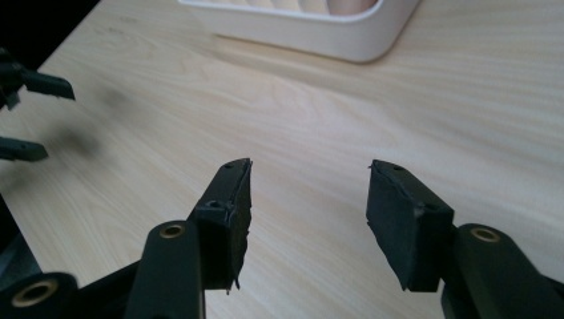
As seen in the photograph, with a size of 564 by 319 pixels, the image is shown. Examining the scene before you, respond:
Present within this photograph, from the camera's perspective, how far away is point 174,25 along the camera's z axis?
1.221ft

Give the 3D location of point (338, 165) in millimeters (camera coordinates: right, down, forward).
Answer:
(39, 3, 197)

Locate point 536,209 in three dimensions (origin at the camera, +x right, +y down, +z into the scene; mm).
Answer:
(129, 25, 144)

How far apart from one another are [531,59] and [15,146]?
384 mm

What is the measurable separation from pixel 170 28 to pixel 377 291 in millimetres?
380

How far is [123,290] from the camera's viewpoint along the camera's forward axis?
0.06m

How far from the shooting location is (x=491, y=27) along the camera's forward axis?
0.20 meters

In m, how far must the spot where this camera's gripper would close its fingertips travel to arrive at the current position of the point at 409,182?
0.04

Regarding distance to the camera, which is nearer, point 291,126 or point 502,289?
point 502,289

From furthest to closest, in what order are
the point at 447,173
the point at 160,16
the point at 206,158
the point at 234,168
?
the point at 160,16
the point at 206,158
the point at 447,173
the point at 234,168

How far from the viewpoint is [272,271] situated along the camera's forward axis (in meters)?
0.18

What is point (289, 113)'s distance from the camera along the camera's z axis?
0.23 m

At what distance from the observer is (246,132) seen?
243 millimetres

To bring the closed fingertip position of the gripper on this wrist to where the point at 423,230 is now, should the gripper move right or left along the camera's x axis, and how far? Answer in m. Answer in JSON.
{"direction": "right", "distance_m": 0.025}

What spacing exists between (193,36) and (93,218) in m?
0.23

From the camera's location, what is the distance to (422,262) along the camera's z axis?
2.80 inches

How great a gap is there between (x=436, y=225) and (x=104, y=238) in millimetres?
275

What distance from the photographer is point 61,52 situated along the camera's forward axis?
487mm

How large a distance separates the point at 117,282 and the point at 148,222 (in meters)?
0.20

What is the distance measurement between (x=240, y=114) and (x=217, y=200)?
188 mm

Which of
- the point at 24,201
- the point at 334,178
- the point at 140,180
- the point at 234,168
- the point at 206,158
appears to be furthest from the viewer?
the point at 24,201

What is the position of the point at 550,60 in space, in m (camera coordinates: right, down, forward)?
(0.162, -0.060, 0.173)

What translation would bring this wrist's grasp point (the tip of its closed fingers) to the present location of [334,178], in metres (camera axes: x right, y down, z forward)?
(0.027, 0.004, 0.081)

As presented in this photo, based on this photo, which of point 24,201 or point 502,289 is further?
point 24,201

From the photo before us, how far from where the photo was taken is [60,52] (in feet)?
1.61

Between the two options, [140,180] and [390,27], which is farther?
[140,180]

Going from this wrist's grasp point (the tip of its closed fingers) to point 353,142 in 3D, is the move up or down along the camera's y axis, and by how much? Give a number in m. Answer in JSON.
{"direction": "up", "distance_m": 0.020}
